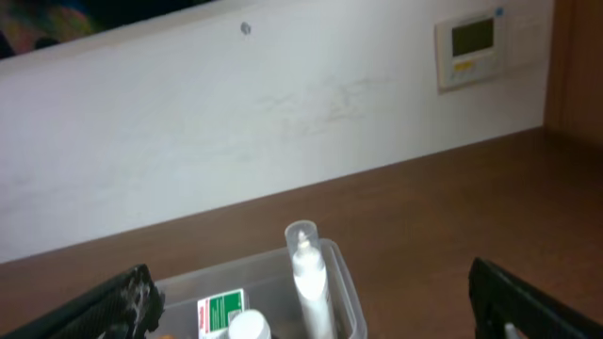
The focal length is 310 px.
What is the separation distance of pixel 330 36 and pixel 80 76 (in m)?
0.463

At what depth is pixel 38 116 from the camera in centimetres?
57.7

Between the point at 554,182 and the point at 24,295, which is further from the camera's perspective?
the point at 24,295

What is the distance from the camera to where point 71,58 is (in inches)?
21.33

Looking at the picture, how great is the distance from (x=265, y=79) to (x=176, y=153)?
9.36 inches

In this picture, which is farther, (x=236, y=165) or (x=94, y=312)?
(x=236, y=165)

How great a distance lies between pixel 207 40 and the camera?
21.48 inches

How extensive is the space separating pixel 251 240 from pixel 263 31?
0.373 meters

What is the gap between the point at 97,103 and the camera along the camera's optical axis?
1.887 feet

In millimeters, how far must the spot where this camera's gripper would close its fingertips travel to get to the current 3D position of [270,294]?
270

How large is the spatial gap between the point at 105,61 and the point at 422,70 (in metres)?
0.592

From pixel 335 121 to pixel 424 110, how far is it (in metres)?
0.185

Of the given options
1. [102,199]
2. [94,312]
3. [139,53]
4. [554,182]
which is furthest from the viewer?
[102,199]

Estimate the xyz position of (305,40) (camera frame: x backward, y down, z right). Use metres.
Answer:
(-0.558, -0.233, 0.013)

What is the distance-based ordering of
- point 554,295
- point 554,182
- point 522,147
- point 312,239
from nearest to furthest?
point 312,239 → point 554,295 → point 554,182 → point 522,147

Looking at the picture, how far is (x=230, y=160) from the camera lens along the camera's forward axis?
0.641m

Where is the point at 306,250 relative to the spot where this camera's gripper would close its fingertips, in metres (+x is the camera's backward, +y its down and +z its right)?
(-0.188, 0.041, 0.007)

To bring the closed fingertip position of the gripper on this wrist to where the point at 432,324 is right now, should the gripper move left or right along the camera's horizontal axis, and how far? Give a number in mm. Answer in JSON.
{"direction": "right", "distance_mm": 143}

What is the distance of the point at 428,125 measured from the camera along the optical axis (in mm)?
641

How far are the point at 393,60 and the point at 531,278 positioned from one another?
1.367 ft

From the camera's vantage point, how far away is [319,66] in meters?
0.577

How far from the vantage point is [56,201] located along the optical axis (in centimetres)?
65.0

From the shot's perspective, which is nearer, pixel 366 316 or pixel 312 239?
pixel 312 239

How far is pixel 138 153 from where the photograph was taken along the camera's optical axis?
62.0cm

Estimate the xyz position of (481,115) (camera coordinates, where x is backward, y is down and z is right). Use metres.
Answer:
(-0.642, -0.112, 0.387)

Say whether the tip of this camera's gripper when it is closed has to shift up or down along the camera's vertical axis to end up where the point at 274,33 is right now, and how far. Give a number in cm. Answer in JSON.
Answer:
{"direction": "up", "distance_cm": 27.8}

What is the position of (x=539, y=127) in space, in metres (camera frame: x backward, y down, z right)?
(-0.661, -0.089, 0.525)
